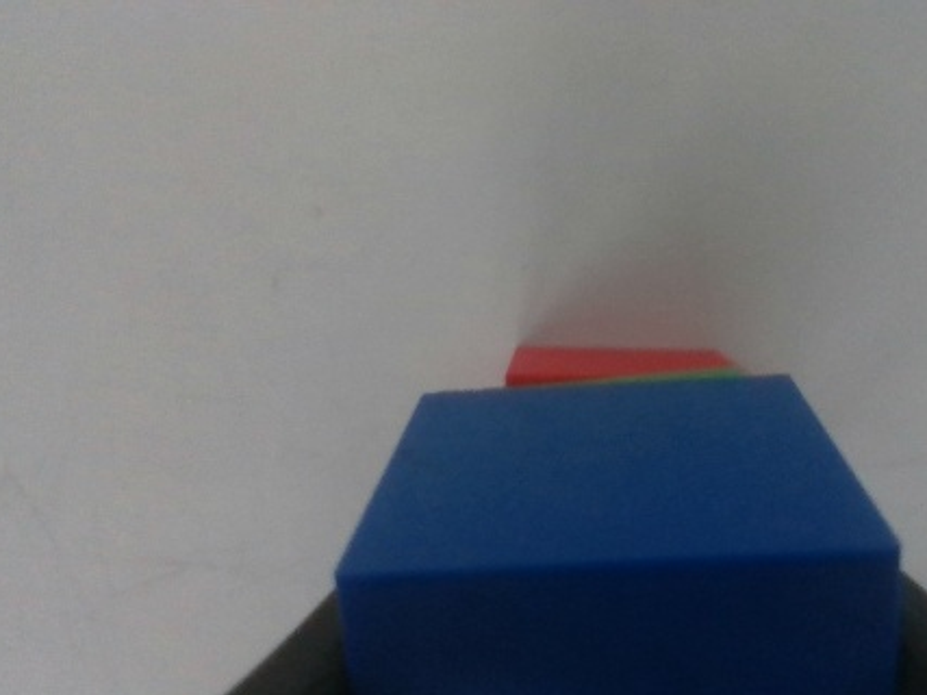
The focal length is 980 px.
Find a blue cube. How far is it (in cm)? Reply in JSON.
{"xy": [621, 567], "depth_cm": 9.9}
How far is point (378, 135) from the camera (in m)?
0.24
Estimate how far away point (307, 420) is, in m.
0.24
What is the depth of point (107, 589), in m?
0.25
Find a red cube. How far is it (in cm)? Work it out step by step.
Position in the image: (617, 363)
Opposite edges: (509, 365), (734, 365)
Apparent size = 734 - 509 = 225 px
True size ~ 5.6 cm
Depth = focal length * true size / apparent size = 980 * 5.6 / 225 = 24.4 cm
